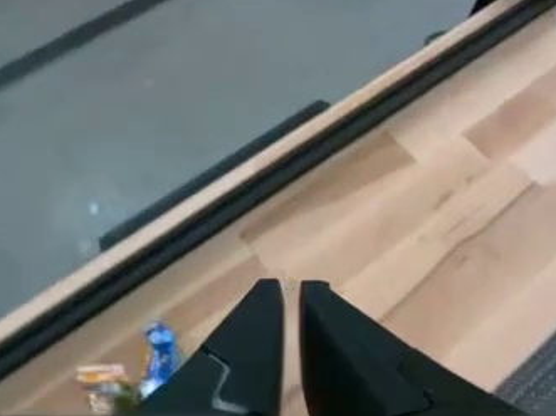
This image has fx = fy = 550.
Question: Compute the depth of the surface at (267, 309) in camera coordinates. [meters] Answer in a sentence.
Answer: I'd estimate 0.090m.

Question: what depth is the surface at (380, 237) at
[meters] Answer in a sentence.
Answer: It's about 0.448m away.

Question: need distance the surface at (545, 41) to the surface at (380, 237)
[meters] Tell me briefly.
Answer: roughly 0.281m

